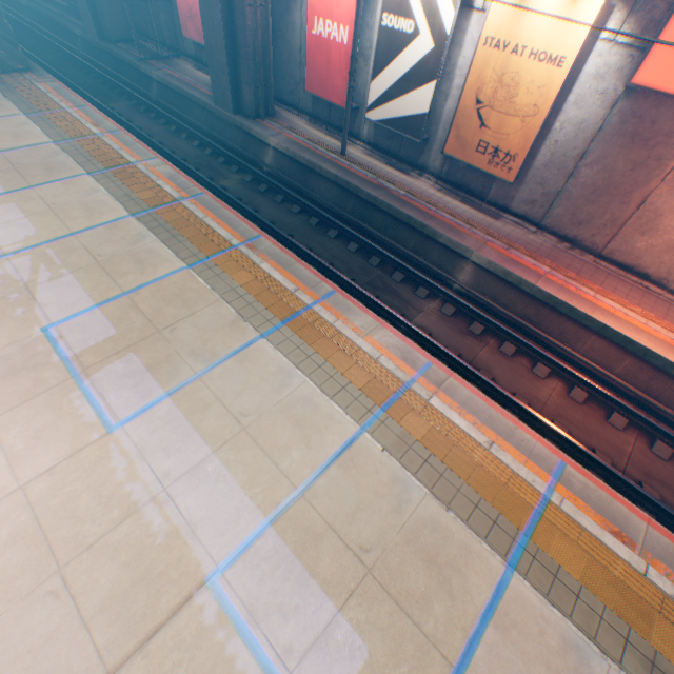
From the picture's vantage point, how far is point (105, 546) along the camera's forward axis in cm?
479

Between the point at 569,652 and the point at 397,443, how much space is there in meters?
3.48

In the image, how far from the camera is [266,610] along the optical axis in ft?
14.8

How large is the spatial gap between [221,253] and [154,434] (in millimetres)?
5168

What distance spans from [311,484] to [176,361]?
3.65 m

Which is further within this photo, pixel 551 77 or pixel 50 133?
pixel 50 133

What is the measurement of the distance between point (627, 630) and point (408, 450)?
378 centimetres

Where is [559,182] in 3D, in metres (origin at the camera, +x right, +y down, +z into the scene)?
(6.84, -4.74, 10.35)

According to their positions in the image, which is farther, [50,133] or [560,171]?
[50,133]

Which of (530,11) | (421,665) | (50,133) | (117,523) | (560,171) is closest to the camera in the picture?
(421,665)

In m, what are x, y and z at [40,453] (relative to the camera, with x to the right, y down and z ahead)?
(-4.82, 1.89, 5.48)

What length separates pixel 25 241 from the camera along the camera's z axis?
8.63m

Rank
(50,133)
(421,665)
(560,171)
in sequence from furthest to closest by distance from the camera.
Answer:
(50,133)
(560,171)
(421,665)

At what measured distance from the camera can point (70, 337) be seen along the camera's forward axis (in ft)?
22.8

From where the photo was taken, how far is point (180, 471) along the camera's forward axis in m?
5.52

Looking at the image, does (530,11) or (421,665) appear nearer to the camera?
(421,665)

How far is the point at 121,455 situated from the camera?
18.3ft

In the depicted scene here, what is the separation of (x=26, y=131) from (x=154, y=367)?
500 inches

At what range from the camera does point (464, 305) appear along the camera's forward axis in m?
10.3

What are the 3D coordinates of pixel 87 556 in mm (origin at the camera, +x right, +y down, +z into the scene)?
(-3467, 3057, 4691)

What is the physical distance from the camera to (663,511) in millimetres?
6934

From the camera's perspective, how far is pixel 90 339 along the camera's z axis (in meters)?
6.96

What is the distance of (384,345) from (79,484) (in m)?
6.04
